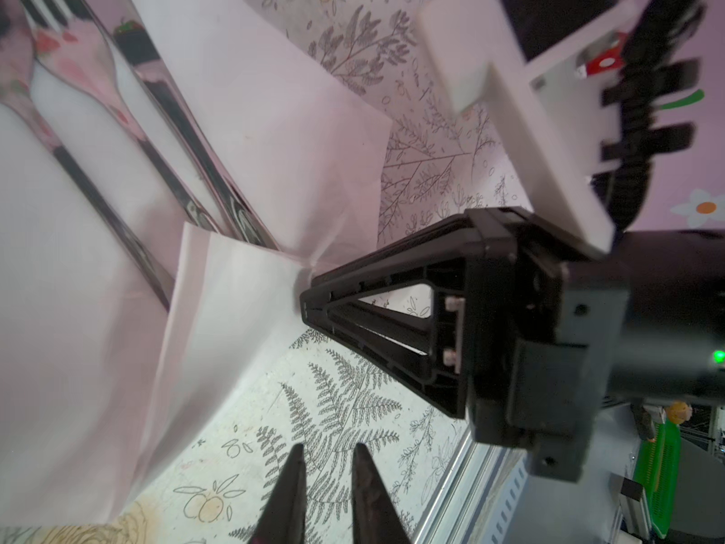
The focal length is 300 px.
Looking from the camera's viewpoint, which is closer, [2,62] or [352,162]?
[2,62]

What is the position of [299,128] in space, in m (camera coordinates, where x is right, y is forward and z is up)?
(-0.033, 0.154, 0.067)

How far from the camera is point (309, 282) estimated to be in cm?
15.6

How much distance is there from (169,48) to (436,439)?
26.8 centimetres

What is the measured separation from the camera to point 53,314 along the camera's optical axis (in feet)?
0.299

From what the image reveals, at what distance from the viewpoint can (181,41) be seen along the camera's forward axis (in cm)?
11.9

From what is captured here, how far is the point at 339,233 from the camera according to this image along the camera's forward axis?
0.171 metres

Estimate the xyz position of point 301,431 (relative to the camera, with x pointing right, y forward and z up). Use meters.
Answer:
(-0.033, 0.156, -0.080)

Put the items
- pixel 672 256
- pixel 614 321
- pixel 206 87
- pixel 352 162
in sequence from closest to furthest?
pixel 614 321
pixel 672 256
pixel 206 87
pixel 352 162

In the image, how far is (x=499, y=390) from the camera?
0.107 meters

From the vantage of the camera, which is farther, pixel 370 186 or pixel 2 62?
pixel 370 186

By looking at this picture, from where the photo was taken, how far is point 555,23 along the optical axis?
0.090 m

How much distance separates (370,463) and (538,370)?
2.01 inches

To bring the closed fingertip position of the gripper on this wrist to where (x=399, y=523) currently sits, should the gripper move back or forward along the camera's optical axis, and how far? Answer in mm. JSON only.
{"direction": "back", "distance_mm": 28}

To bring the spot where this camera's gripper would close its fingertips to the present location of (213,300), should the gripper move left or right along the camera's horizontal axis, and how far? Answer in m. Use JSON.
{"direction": "left", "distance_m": 0.052}

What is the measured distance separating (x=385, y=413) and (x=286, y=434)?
72mm

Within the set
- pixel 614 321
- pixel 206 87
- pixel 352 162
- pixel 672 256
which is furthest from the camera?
pixel 352 162

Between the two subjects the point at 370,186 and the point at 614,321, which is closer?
the point at 614,321

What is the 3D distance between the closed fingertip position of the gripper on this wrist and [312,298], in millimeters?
63

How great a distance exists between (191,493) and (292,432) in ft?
0.163

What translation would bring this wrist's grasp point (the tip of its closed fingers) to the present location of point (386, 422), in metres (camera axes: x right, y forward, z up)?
(0.026, 0.108, -0.038)

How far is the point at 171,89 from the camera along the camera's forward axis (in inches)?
4.52

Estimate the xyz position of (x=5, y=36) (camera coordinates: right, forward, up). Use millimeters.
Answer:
(-110, 85, 68)

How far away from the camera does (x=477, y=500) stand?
27.1 cm

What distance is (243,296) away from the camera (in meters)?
0.130

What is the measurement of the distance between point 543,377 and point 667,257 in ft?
0.184
